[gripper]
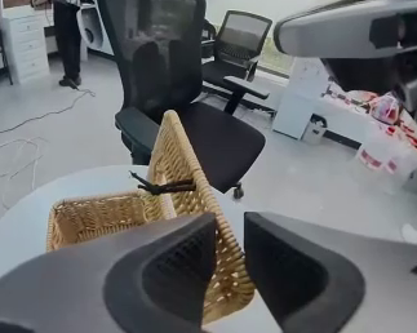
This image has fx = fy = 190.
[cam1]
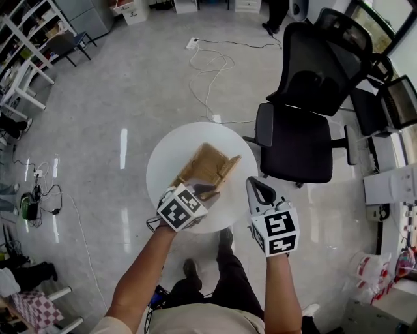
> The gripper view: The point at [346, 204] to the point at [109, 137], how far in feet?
6.2 feet
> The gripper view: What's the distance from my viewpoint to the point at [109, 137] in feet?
4.7 feet
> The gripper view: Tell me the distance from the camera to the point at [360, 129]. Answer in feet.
5.5 feet
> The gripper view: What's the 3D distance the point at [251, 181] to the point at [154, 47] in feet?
3.4 feet
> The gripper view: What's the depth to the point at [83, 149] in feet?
4.3 feet
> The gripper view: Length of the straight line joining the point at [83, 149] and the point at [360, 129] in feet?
8.4 feet
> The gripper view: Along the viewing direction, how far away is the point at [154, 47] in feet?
2.2 feet
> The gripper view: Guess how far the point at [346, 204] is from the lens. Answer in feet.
4.3 feet
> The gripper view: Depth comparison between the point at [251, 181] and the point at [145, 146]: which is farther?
the point at [251, 181]
